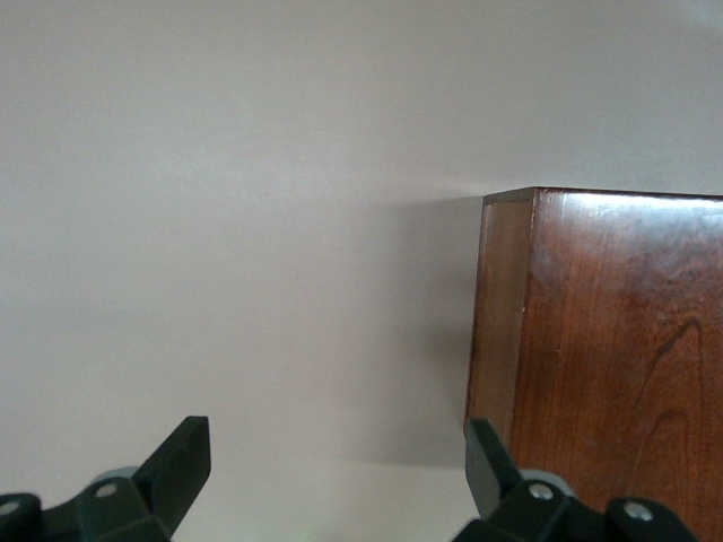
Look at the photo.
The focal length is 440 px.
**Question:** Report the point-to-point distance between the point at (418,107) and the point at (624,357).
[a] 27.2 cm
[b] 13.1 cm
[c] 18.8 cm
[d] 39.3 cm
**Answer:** d

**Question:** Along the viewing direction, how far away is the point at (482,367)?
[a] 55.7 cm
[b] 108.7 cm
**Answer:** a

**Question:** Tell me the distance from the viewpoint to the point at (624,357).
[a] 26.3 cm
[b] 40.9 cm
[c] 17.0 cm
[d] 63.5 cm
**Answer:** b

